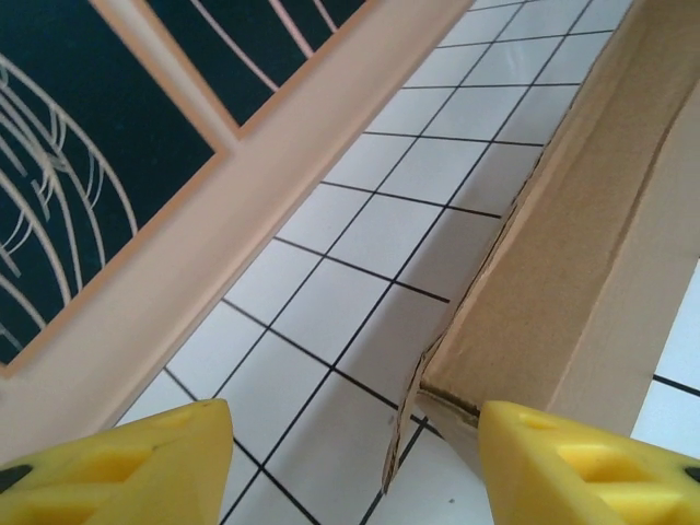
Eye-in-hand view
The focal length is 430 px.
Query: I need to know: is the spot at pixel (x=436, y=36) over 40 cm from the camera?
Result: yep
